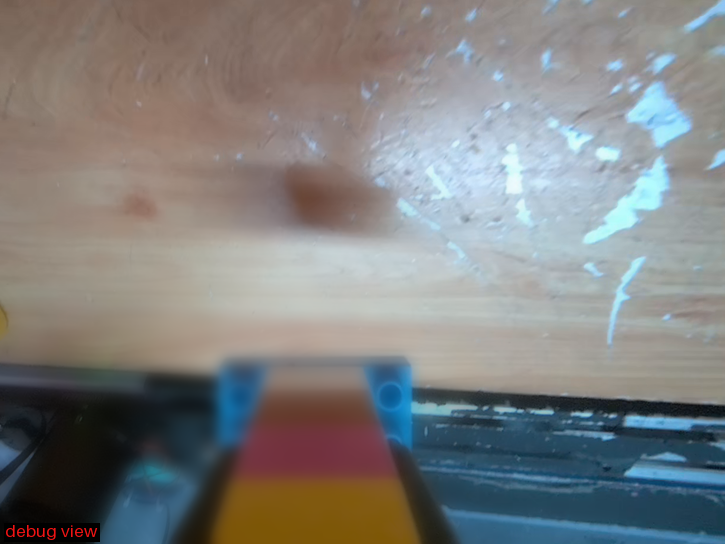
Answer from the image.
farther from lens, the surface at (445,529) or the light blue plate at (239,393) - The light blue plate at (239,393)
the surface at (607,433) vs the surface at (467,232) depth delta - 3.3 inches
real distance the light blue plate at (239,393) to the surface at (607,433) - 9.2 inches
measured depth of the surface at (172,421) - 10.7 inches
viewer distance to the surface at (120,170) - 6.5 inches
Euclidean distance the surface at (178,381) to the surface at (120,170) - 5.7 inches
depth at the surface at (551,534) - 13.4 inches
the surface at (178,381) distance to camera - 10.1 inches
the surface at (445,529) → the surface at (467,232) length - 4.9 inches
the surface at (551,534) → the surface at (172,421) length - 11.5 inches
